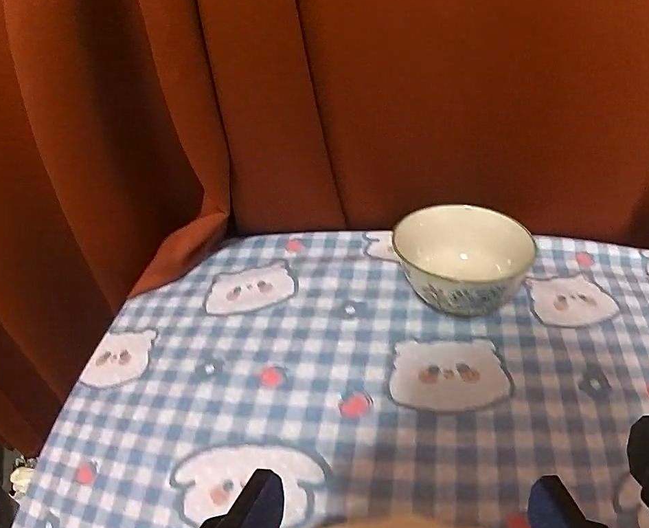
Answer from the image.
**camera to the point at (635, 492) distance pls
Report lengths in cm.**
20.4 cm

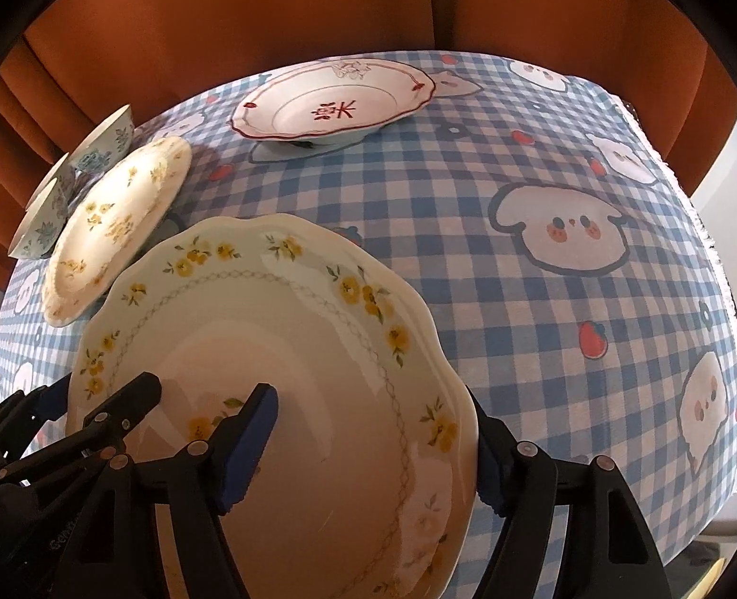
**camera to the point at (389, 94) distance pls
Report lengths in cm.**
22.6 cm

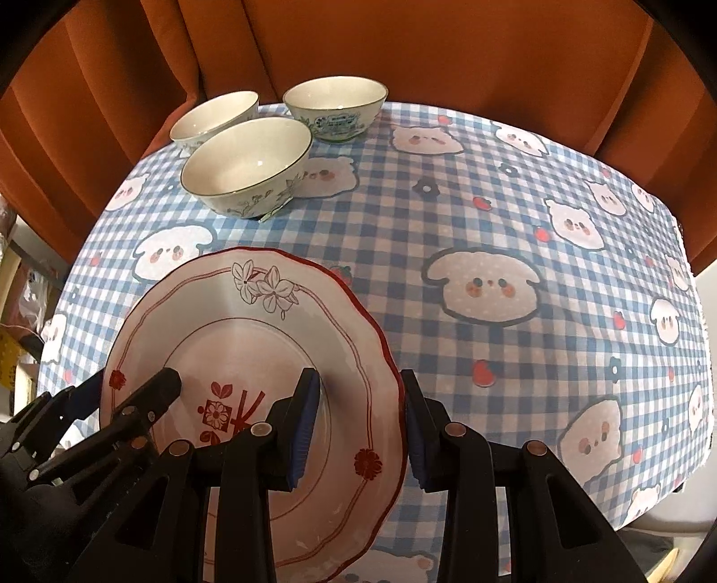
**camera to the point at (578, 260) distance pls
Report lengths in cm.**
23.8 cm

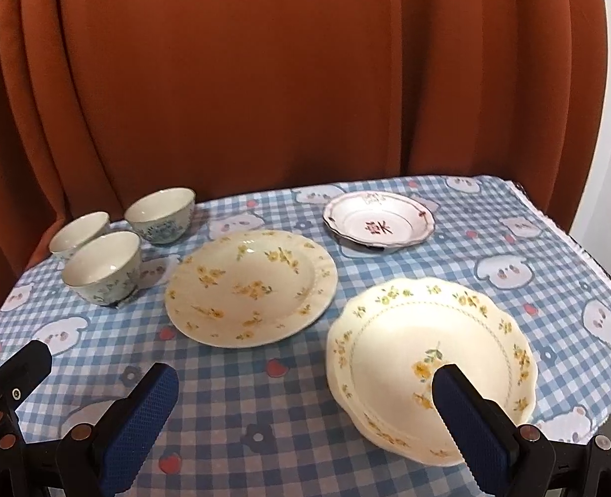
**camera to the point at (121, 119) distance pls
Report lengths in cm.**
45.8 cm

